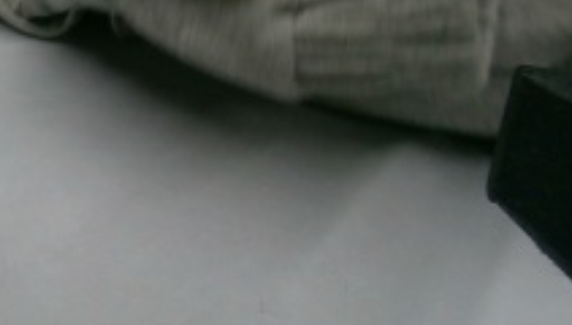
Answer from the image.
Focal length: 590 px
Operator: closest to cam between the spot at pixel (52, 41) and the spot at pixel (139, 188)? Reply in plain English.
Robot: Going with the spot at pixel (139, 188).
Operator: Measure the straight-line distance from the spot at pixel (383, 171) to the spot at pixel (139, 188). Report lengths in mm. Reply in plain English.
Robot: Approximately 74 mm.
Operator: Compute the depth of the spot at pixel (237, 12) in camera coordinates. Report lengths in mm. Reply in plain English.
Robot: It's roughly 161 mm from the lens.
Operator: How far is the spot at pixel (383, 171) from where the picture was taken in mm? Reply in plain English.
Robot: 187 mm from the camera.
Operator: How far is the spot at pixel (52, 41) to the spot at pixel (459, 207) in mm? Reply in plain English.
Robot: Somewhere around 149 mm.
